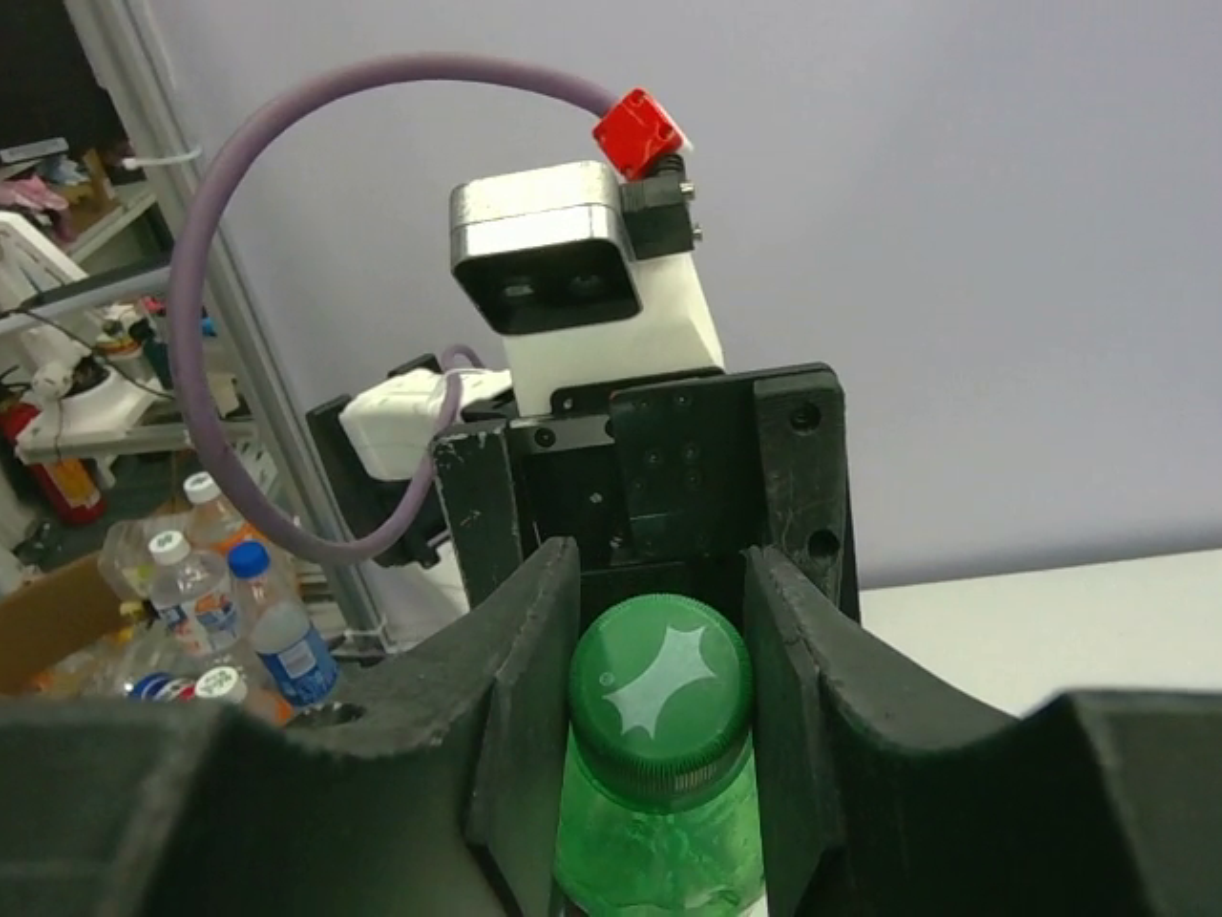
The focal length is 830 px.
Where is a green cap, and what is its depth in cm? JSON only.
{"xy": [657, 660], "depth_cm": 12.7}
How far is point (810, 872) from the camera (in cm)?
8.1
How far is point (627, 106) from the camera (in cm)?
20.6
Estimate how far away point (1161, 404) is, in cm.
81.9
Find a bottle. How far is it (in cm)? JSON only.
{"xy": [287, 640], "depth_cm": 74.0}
